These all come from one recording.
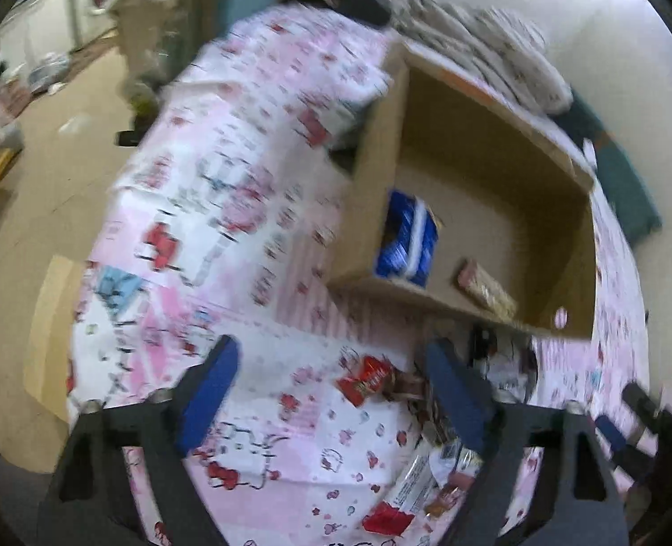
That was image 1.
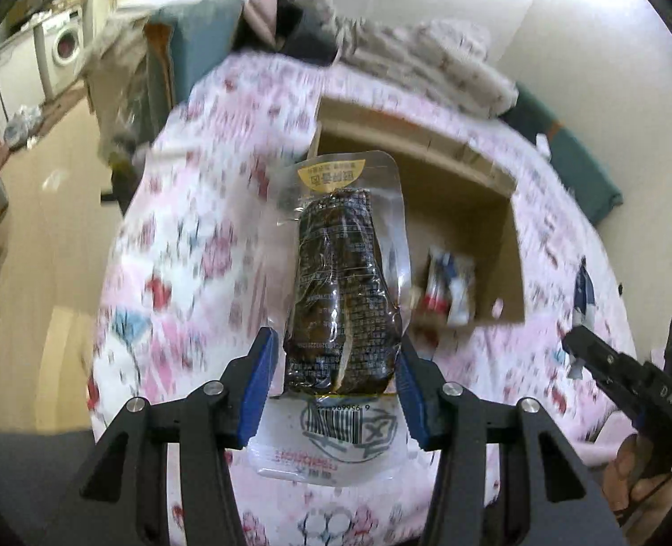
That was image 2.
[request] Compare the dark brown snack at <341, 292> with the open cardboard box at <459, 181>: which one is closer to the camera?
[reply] the dark brown snack
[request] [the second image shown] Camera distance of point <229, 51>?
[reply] 58.6 cm
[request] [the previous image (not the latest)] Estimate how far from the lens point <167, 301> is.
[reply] 17.6 cm
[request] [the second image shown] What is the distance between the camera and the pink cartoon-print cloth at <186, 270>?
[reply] 28.2 cm
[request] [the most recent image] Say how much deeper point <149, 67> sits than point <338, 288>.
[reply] 19.1 cm
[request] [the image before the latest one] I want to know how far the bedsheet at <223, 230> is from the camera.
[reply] 21.2 cm
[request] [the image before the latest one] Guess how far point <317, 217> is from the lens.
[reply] 25.0 cm
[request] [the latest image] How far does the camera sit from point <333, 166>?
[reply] 13.3 cm
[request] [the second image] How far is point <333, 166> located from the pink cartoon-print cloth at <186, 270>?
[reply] 23.2 cm
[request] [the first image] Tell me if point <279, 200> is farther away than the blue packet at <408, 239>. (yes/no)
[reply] yes
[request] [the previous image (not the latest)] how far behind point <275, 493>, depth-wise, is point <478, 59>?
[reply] 47.1 cm
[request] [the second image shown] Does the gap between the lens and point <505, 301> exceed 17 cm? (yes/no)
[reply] yes
